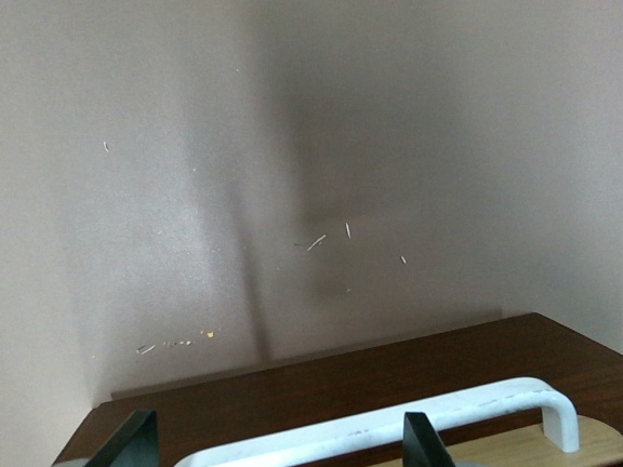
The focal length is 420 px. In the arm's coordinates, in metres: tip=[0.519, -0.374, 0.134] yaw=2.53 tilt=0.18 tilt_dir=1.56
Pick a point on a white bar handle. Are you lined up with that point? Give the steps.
White bar handle: pixel (390, 431)
Where the gripper would land: (272, 306)
Error right in the image ≈ 0.045 m
Error up in the image ≈ -0.008 m
Image right, in the arm's axes = (cos(yaw), sin(yaw)) = (cos(2.53), sin(2.53)) = (-0.819, 0.574)
Image up, in the arm's axes = (-sin(yaw), cos(yaw)) = (-0.574, -0.819)
Move = error right × image right + error up × image up = 0.045 × (-0.819, 0.574) + (-0.008) × (-0.574, -0.819) = (-0.032, 0.032) m
New position = tip + move = (0.519, -0.374) + (-0.032, 0.032) = (0.487, -0.342) m
Distance to move = √((-0.032)² + 0.032²) = 0.045 m
Lined up (within 0.02 m)? 0.045 ≥ 0.02, so no
